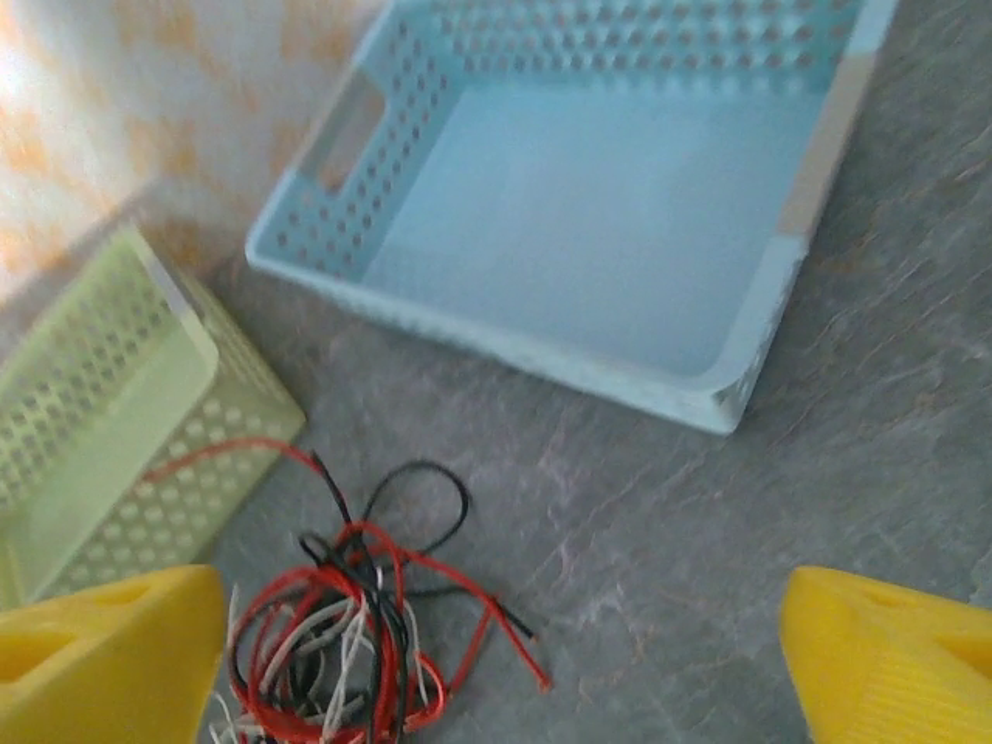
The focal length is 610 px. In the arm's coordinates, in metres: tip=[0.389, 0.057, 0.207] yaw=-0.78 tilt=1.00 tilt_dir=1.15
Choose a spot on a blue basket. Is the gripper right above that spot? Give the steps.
Blue basket: at (574, 189)
Spot straight below the gripper: (728, 634)
Gap right in the image ≈ -0.050 m
Gap up in the image ≈ 0.246 m
Image right, in the arm's axes = (cos(yaw), sin(yaw)) = (cos(-0.78), sin(-0.78)) = (0.711, -0.703)
Image up, in the arm's axes = (-sin(yaw), cos(yaw)) = (0.703, 0.711)
Move = gap right * image right + gap up * image up = -0.050 * (0.711, -0.703) + 0.246 * (0.703, 0.711) = (0.137, 0.210) m
Target = tip + move = (0.389, 0.057) + (0.137, 0.210) = (0.526, 0.267) m
Length of the move = sqrt(0.137^2 + 0.210^2) = 0.251 m
Lined up (within 0.02 m)? 0.251 >= 0.02, so no
